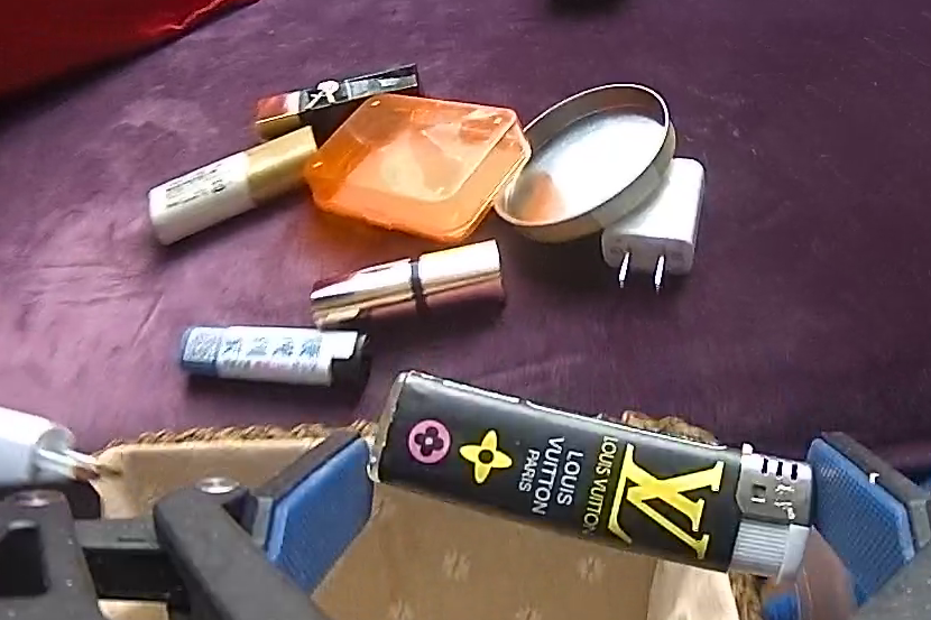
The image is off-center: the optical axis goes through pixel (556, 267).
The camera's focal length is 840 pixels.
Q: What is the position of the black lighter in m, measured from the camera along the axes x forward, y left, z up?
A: [0.126, 0.001, -0.038]
